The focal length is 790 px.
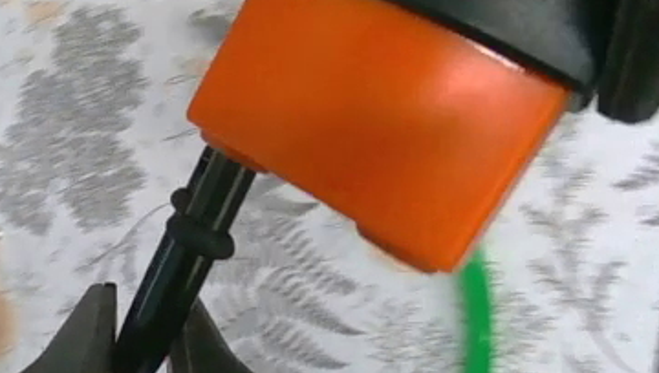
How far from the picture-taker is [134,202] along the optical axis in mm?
409

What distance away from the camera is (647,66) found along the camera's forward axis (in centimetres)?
9.2

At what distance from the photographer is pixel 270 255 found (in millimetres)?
403

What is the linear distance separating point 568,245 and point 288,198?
13.0 centimetres

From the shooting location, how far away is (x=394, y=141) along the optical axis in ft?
0.317

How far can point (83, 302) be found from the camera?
125 mm

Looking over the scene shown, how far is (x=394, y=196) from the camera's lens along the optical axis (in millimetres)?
97

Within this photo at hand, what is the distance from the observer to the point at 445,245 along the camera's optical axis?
99 millimetres

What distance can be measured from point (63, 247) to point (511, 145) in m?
0.358

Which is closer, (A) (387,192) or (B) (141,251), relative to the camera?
(A) (387,192)

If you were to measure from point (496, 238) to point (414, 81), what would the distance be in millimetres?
306

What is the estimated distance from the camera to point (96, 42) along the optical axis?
1.345 feet

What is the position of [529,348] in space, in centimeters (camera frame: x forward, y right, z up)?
(39.2, 9.0, -7.6)

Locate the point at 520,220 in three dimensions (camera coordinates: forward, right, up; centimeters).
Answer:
(39.2, 8.5, -1.6)

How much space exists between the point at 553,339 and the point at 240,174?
1.024ft

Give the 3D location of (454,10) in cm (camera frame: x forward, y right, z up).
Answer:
(9.4, 1.3, 2.0)

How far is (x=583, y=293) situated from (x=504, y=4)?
0.319 m

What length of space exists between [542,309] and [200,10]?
221 mm

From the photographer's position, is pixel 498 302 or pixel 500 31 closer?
pixel 500 31

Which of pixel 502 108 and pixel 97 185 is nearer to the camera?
pixel 502 108

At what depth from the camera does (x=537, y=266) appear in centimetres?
39.2
